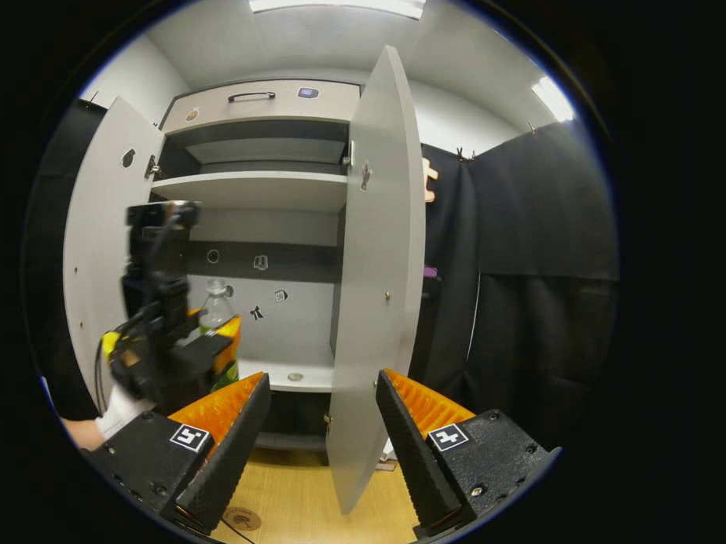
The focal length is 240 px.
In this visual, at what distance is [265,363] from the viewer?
0.532 meters

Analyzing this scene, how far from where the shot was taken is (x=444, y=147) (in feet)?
3.732

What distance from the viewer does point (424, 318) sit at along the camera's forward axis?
109.3cm

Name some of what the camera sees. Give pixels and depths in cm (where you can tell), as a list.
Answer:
- handle (251, 96)
- bottle (216, 306)
- wooden floor (302, 502)
- small round disc (295, 377): 47.1 cm
- round brown disc (243, 517)

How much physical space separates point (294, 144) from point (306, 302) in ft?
1.790

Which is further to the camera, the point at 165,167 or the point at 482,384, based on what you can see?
the point at 482,384

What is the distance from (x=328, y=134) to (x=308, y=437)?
87.8cm

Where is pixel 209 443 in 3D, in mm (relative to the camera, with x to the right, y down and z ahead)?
(-53, 72, 49)

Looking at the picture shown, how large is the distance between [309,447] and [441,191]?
1.315 metres

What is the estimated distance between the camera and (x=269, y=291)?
0.699 meters

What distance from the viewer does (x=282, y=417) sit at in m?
0.523

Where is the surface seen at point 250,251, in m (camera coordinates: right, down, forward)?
(-0.345, -0.078, 0.680)

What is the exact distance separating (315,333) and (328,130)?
2.215 ft

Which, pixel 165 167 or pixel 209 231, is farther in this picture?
pixel 209 231

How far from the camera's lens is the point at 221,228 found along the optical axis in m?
0.653

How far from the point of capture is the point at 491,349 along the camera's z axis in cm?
102.1

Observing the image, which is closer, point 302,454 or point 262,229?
point 302,454

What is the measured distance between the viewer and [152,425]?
0.138 ft
